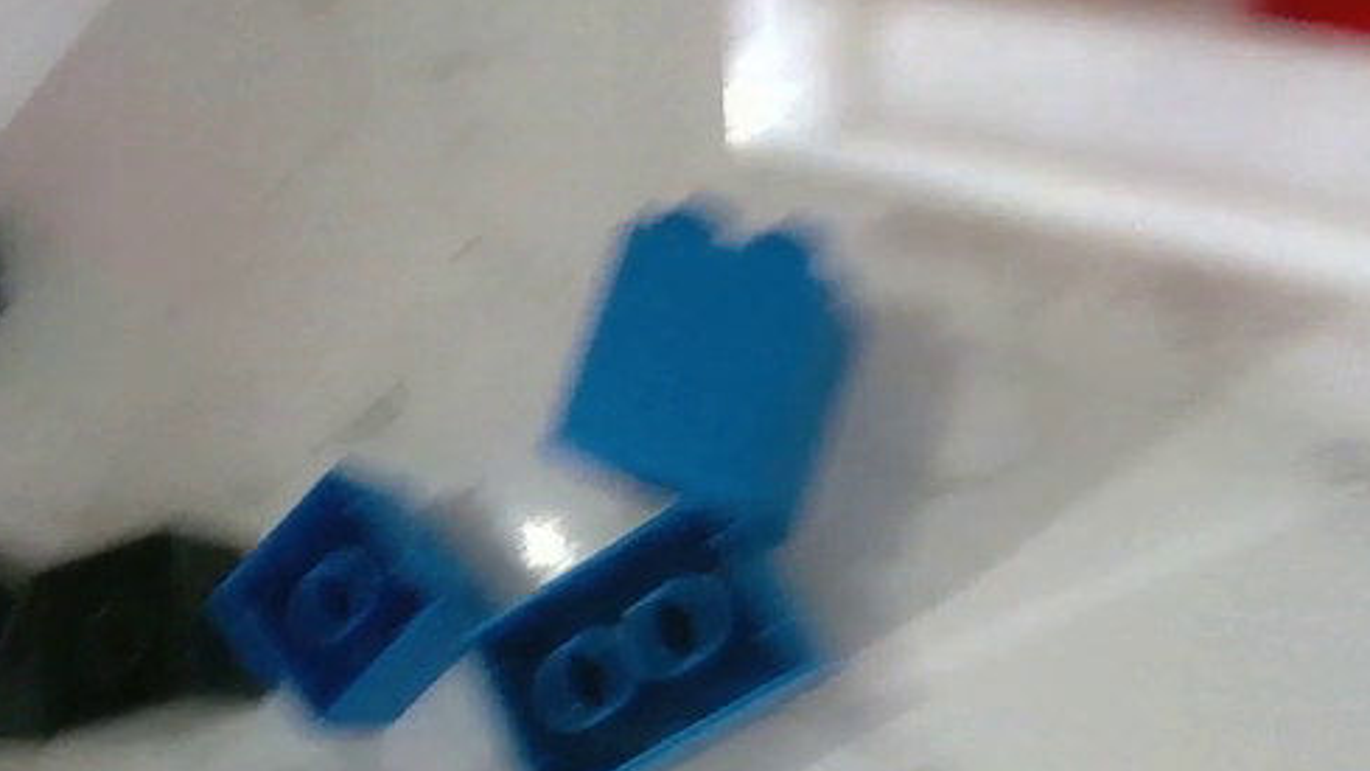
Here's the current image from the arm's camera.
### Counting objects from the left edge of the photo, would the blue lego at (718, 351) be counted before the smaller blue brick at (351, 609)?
no

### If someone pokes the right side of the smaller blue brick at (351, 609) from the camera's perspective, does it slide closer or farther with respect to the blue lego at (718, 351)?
farther

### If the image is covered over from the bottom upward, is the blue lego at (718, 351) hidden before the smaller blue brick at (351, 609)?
no

